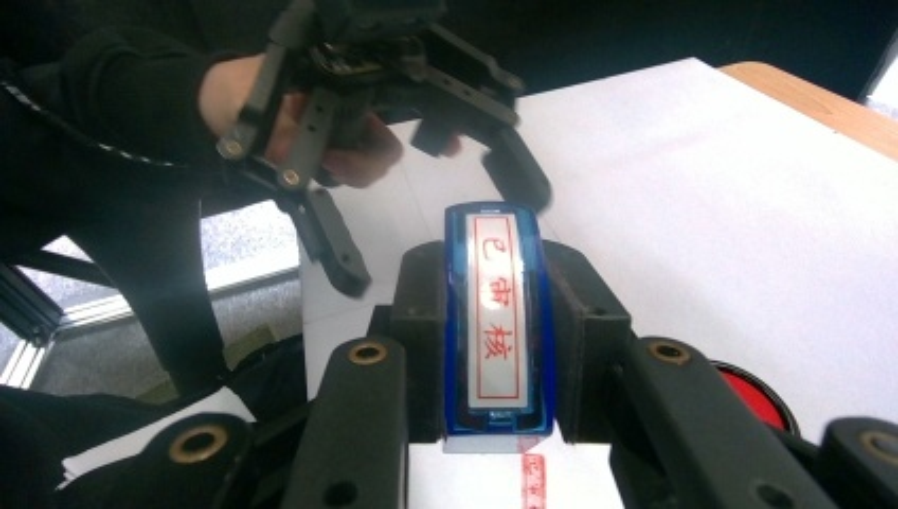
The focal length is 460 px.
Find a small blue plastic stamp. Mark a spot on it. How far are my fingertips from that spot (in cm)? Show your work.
Where the fingertips would meet: at (484, 280), depth: about 11.2 cm
Small blue plastic stamp: at (500, 342), depth: about 8.5 cm
Ahead = object depth - fingertip depth = 8.5 - 11.2 = -2.7 cm
Right of the fingertips: about 0.1 cm
Down from the fingertips: about 1.0 cm
Straight-line distance = sqrt(ahead^2 + right^2 + down^2) = sqrt((-2.7)^2 + 0.1^2 + 1.0^2) = 2.9 cm
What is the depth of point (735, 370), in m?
0.249
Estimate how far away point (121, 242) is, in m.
0.375
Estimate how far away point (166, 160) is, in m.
0.264
